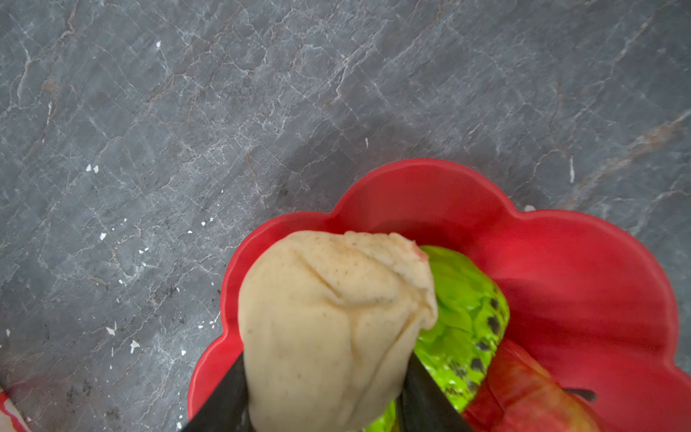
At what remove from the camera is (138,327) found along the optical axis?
0.204m

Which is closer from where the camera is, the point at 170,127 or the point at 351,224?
the point at 351,224

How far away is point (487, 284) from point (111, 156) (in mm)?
277

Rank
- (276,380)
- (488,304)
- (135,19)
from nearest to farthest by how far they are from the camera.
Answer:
(276,380)
(488,304)
(135,19)

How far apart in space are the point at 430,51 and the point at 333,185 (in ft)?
0.345

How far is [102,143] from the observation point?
20.0cm

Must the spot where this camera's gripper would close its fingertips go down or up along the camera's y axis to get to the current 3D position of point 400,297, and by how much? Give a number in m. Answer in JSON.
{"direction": "up", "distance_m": 0.027}

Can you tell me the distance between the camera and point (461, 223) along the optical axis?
13.1 cm

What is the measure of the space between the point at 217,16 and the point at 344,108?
0.116 m

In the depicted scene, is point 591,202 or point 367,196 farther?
point 591,202

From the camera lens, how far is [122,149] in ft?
0.647

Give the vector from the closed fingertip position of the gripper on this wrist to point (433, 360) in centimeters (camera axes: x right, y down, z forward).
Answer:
(4.4, 0.6, 0.6)

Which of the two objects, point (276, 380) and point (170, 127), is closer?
point (276, 380)

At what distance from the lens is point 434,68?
0.160 m

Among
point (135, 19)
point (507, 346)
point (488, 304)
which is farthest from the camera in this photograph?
point (135, 19)

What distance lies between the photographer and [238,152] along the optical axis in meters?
0.183

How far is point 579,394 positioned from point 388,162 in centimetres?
16.4

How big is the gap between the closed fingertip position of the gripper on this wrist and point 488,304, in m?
0.072

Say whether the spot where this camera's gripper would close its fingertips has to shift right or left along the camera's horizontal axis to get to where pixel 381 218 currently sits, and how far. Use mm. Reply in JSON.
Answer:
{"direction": "right", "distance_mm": 30}

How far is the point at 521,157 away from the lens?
15.5cm

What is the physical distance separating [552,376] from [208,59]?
300mm

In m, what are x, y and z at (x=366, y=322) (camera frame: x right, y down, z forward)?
(0.010, 0.029, 0.071)

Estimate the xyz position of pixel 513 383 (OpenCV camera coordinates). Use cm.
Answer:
(8.6, 7.4, 11.4)

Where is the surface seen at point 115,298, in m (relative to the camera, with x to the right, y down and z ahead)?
(-0.183, 0.066, 0.205)

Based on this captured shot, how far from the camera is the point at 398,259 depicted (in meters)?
0.081

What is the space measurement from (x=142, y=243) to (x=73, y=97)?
0.129 meters

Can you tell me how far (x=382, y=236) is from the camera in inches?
3.40
